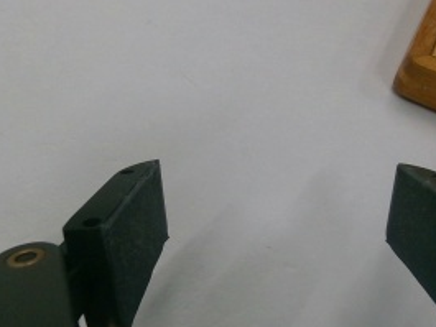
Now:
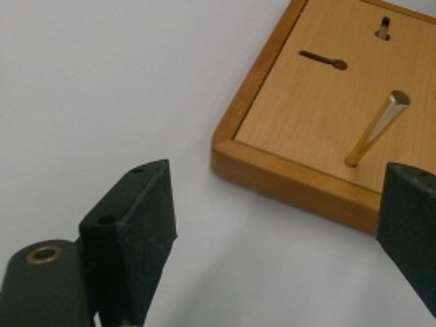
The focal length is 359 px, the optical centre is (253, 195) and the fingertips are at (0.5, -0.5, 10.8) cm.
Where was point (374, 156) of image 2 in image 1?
out of view
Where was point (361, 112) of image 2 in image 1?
out of view
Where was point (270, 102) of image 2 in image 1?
out of view
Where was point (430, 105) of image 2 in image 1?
out of view
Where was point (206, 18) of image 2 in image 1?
out of view
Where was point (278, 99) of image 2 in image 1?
out of view
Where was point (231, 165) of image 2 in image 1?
[427, 81]
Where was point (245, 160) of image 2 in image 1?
out of view
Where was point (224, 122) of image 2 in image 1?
[419, 38]
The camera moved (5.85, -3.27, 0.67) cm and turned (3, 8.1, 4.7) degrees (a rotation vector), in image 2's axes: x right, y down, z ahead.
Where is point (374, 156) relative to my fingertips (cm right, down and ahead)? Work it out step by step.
In image 1: out of view, so can't triangulate
Depth ≈ 16.3 cm
Right of the camera = (x − centre x) × depth ÷ focal length = (374 − 253) × 16.3 ÷ 359 = 5.5 cm
Down from the camera = (y − centre y) × depth ÷ focal length = (156 − 195) × 16.3 ÷ 359 = -1.8 cm
Offset = (right, down, depth) − fingertips = (5.5, -1.8, 16.3) − (0.5, -0.5, 10.8) = (5.0, -1.3, 5.5) cm
Between the fingers? no
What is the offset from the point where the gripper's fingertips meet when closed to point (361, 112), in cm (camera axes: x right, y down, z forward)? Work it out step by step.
In image 1: out of view, so can't triangulate
Depth ≈ 17.9 cm
Right of the camera = (x − centre x) × depth ÷ focal length = (361 − 253) × 17.9 ÷ 359 = 5.4 cm
Down from the camera = (y − centre y) × depth ÷ focal length = (112 − 195) × 17.9 ÷ 359 = -4.1 cm
Offset = (right, down, depth) − fingertips = (5.4, -4.1, 17.9) − (0.5, -0.5, 10.8) = (4.9, -3.6, 7.1) cm
Between the fingers? no
